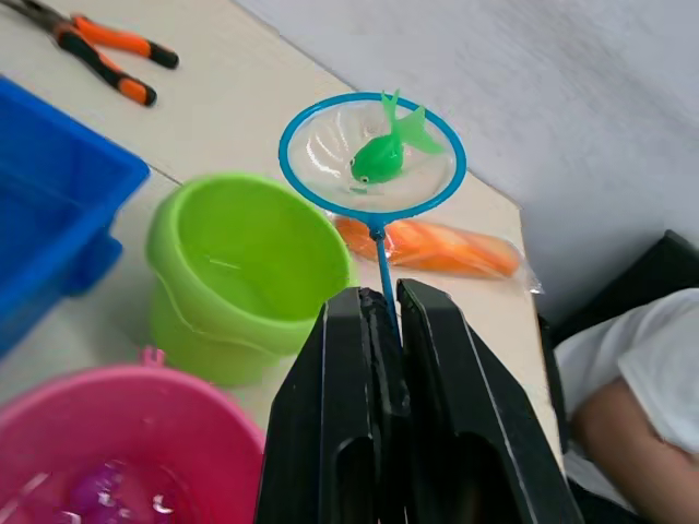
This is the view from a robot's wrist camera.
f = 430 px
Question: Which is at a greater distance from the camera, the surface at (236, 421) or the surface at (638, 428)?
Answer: the surface at (638, 428)

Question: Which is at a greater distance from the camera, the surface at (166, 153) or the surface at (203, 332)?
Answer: the surface at (166, 153)

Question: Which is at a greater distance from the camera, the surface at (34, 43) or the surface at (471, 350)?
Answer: the surface at (34, 43)

